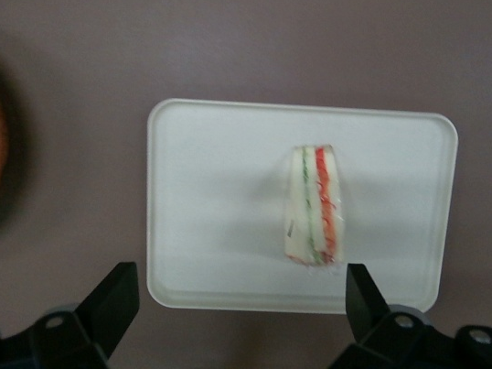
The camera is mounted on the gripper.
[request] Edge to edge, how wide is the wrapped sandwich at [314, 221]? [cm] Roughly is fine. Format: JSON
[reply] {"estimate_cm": 6}
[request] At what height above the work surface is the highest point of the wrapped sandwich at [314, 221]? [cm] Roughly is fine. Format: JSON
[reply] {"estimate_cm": 10}
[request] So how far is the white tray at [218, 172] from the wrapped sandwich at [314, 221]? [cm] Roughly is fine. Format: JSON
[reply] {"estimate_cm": 14}
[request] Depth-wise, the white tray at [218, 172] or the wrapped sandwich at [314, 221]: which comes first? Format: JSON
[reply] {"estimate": "wrapped sandwich"}
